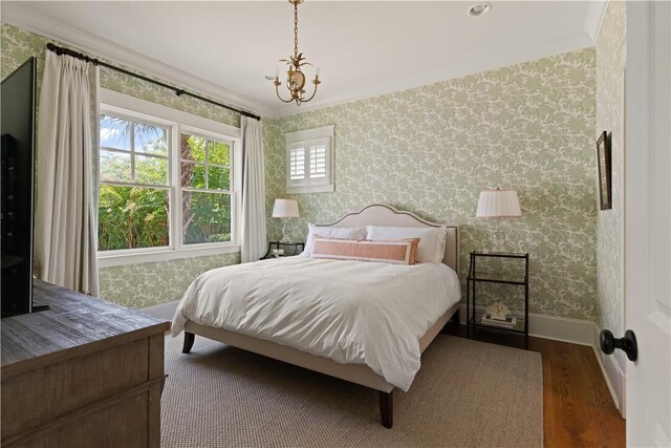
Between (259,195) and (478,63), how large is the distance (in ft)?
10.1

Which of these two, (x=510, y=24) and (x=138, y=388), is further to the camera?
(x=510, y=24)

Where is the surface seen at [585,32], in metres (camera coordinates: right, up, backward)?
(2.16, 1.66, -2.78)

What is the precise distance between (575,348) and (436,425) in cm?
184

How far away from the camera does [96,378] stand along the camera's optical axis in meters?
0.74

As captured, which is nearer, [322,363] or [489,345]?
[322,363]

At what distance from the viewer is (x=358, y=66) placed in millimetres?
3457

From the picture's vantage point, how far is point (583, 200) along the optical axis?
2902 millimetres

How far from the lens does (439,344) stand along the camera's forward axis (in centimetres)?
289

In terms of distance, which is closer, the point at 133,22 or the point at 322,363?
the point at 322,363

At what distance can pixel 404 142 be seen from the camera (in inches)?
151

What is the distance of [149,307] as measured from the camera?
3.38m

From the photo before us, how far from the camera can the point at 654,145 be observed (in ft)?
2.11

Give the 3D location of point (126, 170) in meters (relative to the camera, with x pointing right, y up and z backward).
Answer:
(-2.17, 0.56, -3.34)

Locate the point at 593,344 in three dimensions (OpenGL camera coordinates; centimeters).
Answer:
(225, -105, -280)

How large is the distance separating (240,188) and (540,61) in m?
3.66

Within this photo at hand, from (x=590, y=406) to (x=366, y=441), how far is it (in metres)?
1.42

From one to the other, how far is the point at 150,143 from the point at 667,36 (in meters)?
3.99

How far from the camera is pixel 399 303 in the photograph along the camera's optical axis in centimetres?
199

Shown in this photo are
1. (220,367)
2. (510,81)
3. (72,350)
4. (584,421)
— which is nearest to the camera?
(72,350)

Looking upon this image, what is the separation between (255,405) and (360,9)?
2.90 m

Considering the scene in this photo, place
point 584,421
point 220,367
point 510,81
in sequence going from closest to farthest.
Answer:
point 584,421, point 220,367, point 510,81

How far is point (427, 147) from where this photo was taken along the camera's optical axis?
145 inches
